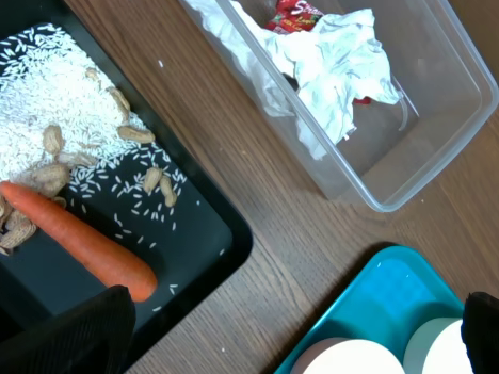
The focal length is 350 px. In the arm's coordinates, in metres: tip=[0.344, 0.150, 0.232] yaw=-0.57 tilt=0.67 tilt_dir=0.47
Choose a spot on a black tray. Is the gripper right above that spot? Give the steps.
Black tray: at (22, 288)
Where the gripper would land: (200, 247)
Error right in the picture ~ -0.132 m
Error up in the picture ~ -0.029 m
Picture right, in the arm's axes = (cos(yaw), sin(yaw)) = (cos(-0.57), sin(-0.57)) = (0.842, -0.540)
Picture up, in the arm's axes = (-sin(yaw), cos(yaw)) = (0.540, 0.842)
Move = error right * picture right + error up * picture up = -0.132 * (0.842, -0.540) + (-0.029) * (0.540, 0.842) = (-0.127, 0.047) m
New position = tip + move = (0.344, 0.150) + (-0.127, 0.047) = (0.217, 0.197) m
Distance to move = sqrt((-0.127)**2 + 0.047**2) = 0.135 m
Lined up (within 0.02 m)? 0.135 >= 0.02, so no
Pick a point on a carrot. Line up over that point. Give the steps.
Carrot: at (114, 265)
Where the gripper would land: (200, 247)
Error right in the picture ~ -0.067 m
Error up in the picture ~ -0.011 m
Picture right, in the arm's axes = (cos(yaw), sin(yaw)) = (cos(-0.57), sin(-0.57)) = (0.842, -0.540)
Picture up, in the arm's axes = (-sin(yaw), cos(yaw)) = (0.540, 0.842)
Move = error right * picture right + error up * picture up = -0.067 * (0.842, -0.540) + (-0.011) * (0.540, 0.842) = (-0.062, 0.027) m
New position = tip + move = (0.344, 0.150) + (-0.062, 0.027) = (0.282, 0.177) m
Distance to move = sqrt((-0.062)**2 + 0.027**2) = 0.068 m
Lined up before moving (within 0.02 m)? 0.068 >= 0.02, so no
